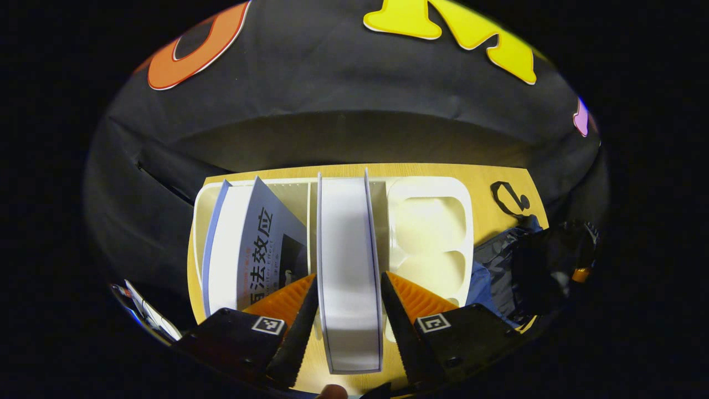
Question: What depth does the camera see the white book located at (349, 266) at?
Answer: roughly 10.5 centimetres

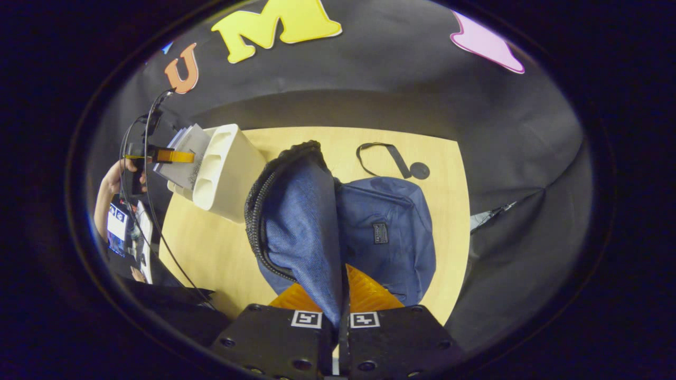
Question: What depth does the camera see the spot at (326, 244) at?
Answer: roughly 10.5 centimetres

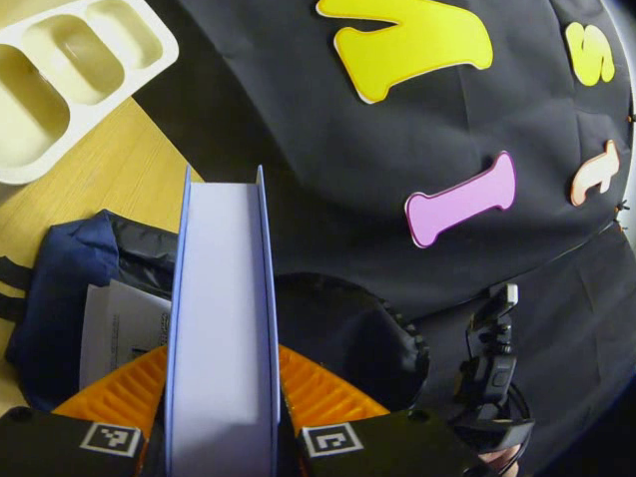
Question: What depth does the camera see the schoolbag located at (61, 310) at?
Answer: roughly 20.0 centimetres

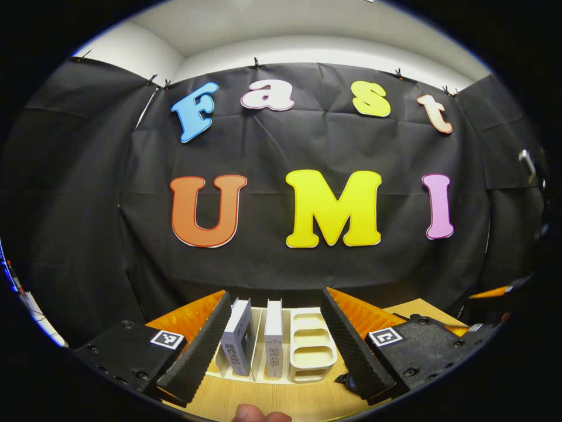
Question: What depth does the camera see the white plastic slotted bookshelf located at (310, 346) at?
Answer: roughly 29.4 centimetres

